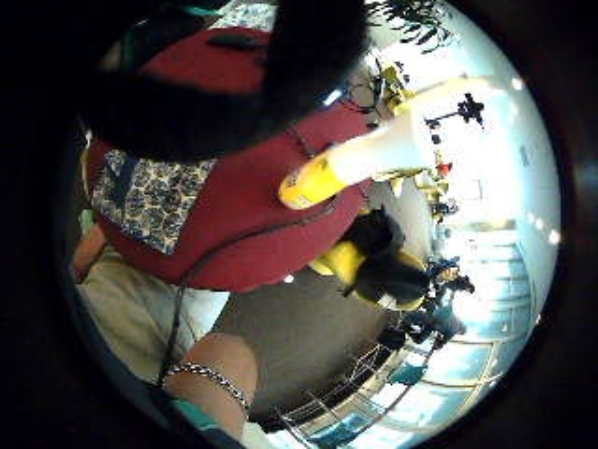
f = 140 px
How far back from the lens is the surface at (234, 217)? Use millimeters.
236 mm.
